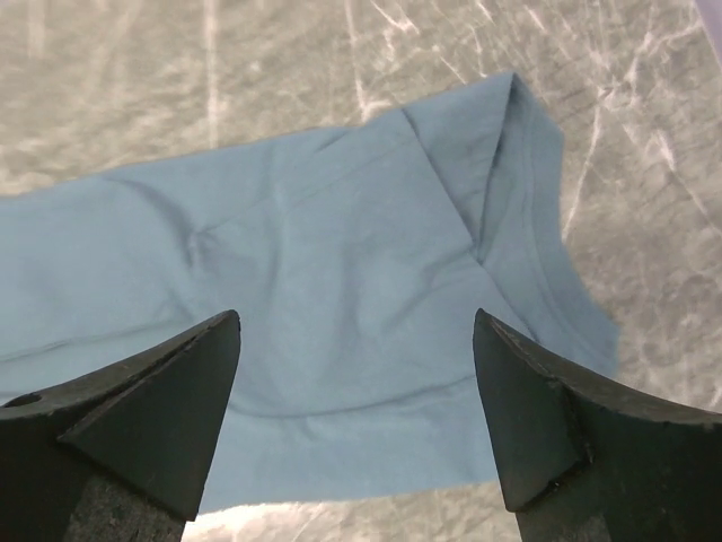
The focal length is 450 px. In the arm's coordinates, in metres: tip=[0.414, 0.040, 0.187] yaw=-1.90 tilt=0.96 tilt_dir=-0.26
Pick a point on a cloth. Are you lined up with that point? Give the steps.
Cloth: pixel (357, 245)
Going straight down, the gripper lands at: (386, 314)
Error right in the image ≈ -0.023 m
Error up in the image ≈ 0.050 m
Image right, in the arm's axes = (cos(yaw), sin(yaw)) = (cos(-1.90), sin(-1.90)) = (-0.323, -0.946)
Image up, in the arm's axes = (-sin(yaw), cos(yaw)) = (0.946, -0.323)
Move = error right · image right + error up · image up = -0.023 · (-0.323, -0.946) + 0.050 · (0.946, -0.323) = (0.055, 0.006) m
Goal = tip + move = (0.414, 0.040) + (0.055, 0.006) = (0.469, 0.046) m
Length of the move = √(0.055² + 0.006²) = 0.055 m
Lined up (within 0.02 m)? 0.055 ≥ 0.02, so no
